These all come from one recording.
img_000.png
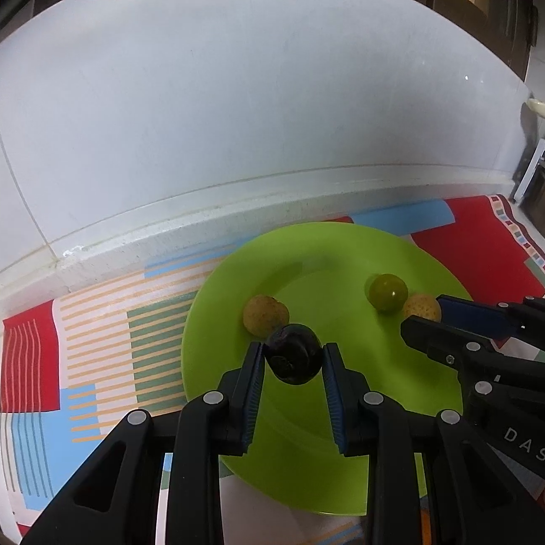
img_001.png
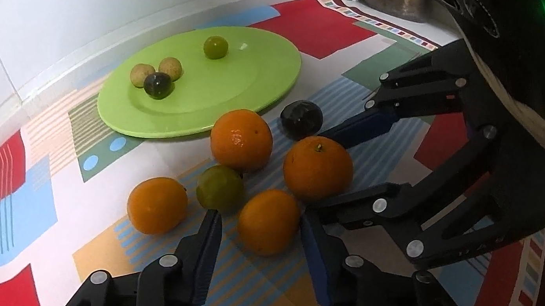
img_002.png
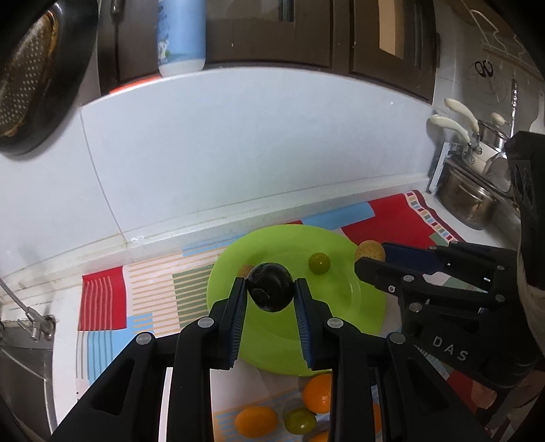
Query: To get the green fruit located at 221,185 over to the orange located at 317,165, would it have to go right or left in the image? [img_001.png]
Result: right
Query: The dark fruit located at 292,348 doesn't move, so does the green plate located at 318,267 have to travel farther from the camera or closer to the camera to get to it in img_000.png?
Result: closer
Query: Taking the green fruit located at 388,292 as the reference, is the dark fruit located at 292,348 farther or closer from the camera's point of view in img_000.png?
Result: closer
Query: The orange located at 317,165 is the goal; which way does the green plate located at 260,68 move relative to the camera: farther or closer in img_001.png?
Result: closer
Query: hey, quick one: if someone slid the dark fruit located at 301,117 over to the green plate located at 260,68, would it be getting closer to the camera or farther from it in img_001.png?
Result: farther
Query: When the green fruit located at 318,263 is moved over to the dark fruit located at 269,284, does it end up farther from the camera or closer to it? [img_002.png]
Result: closer
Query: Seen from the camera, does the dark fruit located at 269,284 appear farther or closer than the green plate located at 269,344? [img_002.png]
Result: closer
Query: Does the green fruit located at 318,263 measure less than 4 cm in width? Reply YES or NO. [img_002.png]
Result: YES
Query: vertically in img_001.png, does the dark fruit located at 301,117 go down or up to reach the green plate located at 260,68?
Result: up
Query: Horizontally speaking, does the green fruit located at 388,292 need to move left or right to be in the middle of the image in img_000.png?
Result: left
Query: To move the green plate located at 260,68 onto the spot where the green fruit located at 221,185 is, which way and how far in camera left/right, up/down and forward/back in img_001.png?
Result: 2.1 cm to the left / 10.8 cm down / 11.1 cm back
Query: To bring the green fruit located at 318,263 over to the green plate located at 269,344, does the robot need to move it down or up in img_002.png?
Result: down
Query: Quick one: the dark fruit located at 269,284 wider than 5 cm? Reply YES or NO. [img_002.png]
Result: NO
